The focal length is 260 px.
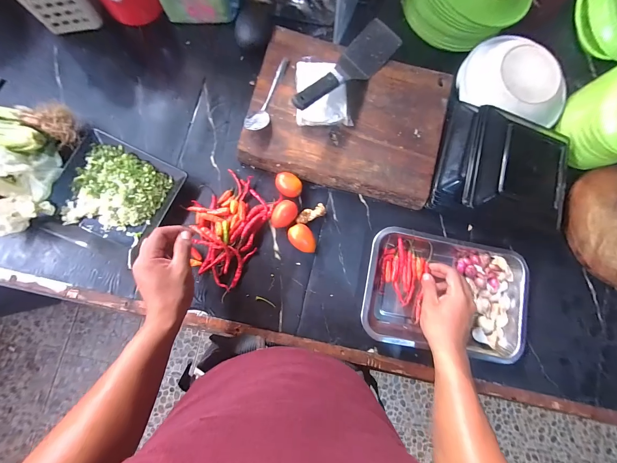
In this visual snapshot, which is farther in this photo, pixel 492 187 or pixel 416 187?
pixel 416 187

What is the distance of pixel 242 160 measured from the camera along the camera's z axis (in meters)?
0.496

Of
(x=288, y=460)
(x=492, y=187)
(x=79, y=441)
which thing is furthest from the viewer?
(x=492, y=187)

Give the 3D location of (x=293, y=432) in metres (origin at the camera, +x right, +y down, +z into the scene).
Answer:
(-0.012, 0.156, 0.206)

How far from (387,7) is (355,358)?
2.560 feet

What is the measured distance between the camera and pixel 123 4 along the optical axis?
0.487 meters

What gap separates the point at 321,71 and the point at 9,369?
5.721 feet

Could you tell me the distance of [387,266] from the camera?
0.503 metres

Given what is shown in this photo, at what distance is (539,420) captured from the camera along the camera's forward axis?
4.148 feet

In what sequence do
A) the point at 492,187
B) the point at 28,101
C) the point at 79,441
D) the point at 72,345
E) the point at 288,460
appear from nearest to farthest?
1. the point at 288,460
2. the point at 79,441
3. the point at 492,187
4. the point at 28,101
5. the point at 72,345

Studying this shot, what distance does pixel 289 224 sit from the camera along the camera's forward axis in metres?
0.503

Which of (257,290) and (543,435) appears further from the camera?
(543,435)

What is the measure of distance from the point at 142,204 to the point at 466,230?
621 mm

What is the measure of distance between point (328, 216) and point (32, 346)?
1533mm

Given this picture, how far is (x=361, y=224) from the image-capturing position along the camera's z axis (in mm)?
520

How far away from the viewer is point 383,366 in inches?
19.44

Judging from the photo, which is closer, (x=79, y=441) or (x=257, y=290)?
(x=79, y=441)

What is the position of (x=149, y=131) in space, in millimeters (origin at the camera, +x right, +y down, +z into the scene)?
(-306, -192, 508)

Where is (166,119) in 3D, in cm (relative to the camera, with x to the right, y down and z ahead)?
(-28.0, -22.1, 51.9)

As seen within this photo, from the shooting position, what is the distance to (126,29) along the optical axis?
54.3 cm

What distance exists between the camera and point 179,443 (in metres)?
0.194

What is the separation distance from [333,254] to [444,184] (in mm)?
246

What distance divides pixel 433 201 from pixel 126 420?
0.570 metres
